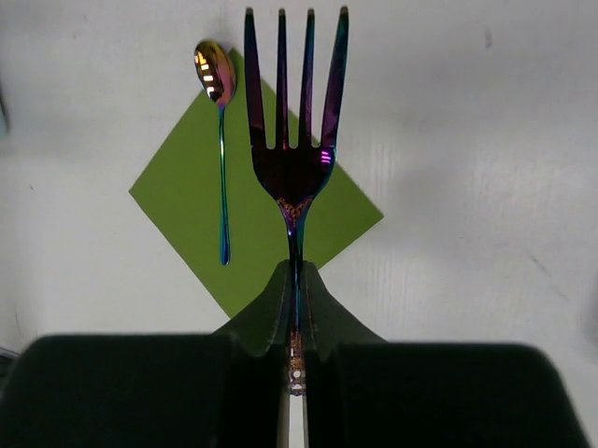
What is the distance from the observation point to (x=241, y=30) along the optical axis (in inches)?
12.52

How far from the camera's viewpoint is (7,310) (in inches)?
21.76

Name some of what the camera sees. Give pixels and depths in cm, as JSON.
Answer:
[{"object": "iridescent fork", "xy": [293, 173], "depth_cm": 11.7}]

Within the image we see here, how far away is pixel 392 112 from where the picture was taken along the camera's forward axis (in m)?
0.288

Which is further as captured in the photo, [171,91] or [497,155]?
[171,91]

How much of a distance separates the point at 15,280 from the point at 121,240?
0.774 feet

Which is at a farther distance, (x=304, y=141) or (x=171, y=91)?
(x=171, y=91)

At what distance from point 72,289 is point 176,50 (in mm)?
341

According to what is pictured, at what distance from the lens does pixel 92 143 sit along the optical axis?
0.411 meters

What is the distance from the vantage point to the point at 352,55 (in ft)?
0.950

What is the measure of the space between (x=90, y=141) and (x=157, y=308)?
20.7cm

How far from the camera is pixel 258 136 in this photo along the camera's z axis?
11.4cm

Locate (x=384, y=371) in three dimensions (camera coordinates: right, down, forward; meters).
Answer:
(0.007, 0.013, 0.032)

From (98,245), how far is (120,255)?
3.5cm

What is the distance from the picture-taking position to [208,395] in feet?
0.102

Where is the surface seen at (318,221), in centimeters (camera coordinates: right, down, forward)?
(1.6, -0.7, 33.1)

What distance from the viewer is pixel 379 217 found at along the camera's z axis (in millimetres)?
310

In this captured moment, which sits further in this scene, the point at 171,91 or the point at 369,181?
the point at 171,91
